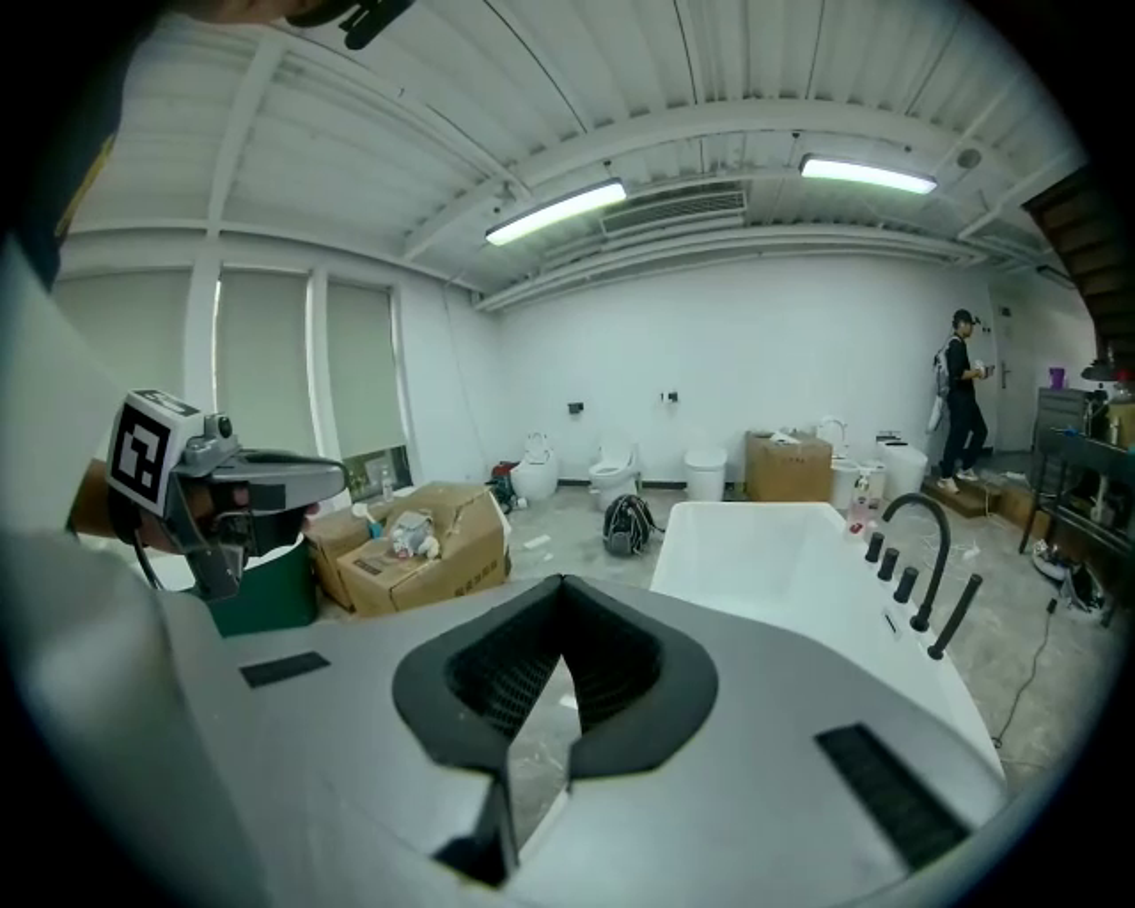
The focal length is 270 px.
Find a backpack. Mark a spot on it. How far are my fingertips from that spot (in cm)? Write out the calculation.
Where the fingertips would meet: pixel (553, 576), depth ≈ 10.7 cm
Backpack: pixel (628, 522), depth ≈ 182.0 cm
Ahead = object depth - fingertip depth = 182.0 - 10.7 = 171.3 cm
Right of the fingertips ≈ 41.5 cm
Down from the fingertips ≈ 45.3 cm
Total distance = √(ahead² + right² + down²) = √(171.3² + 41.5² + 45.3²) = 182.0 cm
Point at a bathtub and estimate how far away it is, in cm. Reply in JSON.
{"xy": [782, 566], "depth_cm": 99.7}
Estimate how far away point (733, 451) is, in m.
2.690
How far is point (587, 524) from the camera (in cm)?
243.7
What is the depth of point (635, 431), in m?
3.118
